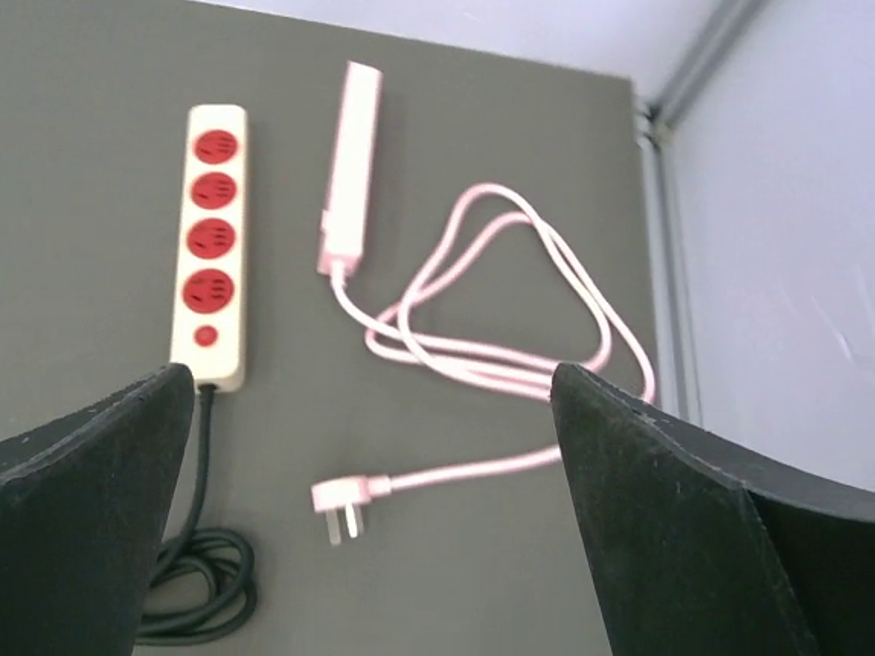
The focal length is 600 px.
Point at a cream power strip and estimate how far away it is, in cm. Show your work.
Pixel: (209, 263)
Endpoints: (178, 246), (246, 248)
Apparent size = √((246 - 178)² + (248 - 246)²) = 68 px
Real size ≈ 5.0 cm
Distance = focal length × real size / apparent size = 600 × 5.0 / 68 = 44.1 cm
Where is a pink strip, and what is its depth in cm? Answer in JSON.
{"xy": [351, 165], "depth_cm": 47.6}
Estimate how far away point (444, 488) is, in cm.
40.5
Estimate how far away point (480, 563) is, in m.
0.384
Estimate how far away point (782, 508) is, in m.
0.068
